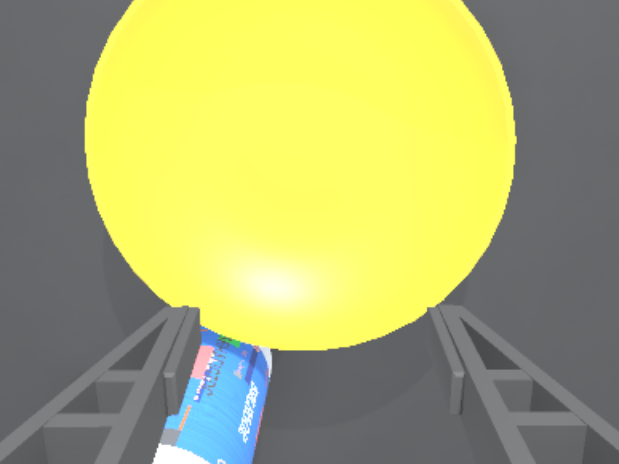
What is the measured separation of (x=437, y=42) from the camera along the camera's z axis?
0.29m

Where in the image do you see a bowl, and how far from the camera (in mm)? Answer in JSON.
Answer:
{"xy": [299, 138], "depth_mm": 325}

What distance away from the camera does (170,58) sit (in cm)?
30.1

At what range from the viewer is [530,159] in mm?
326

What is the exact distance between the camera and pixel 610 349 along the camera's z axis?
35.8 centimetres

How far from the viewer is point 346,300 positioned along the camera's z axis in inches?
12.97

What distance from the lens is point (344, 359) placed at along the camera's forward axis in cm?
37.0
